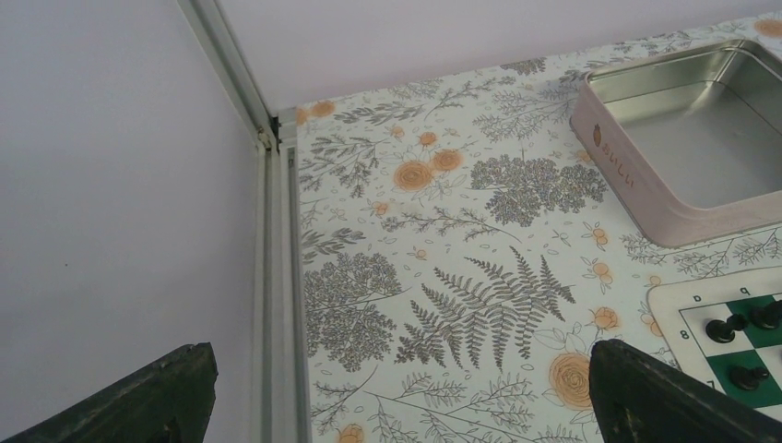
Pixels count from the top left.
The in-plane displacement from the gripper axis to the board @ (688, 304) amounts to 233 mm to the right and 123 mm down.
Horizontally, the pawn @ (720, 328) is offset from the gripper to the right.
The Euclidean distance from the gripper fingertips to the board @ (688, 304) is 324 mm.
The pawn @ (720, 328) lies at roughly 294 mm from the camera.
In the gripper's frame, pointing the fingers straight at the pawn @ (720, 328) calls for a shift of 240 mm to the right and 125 mm down.
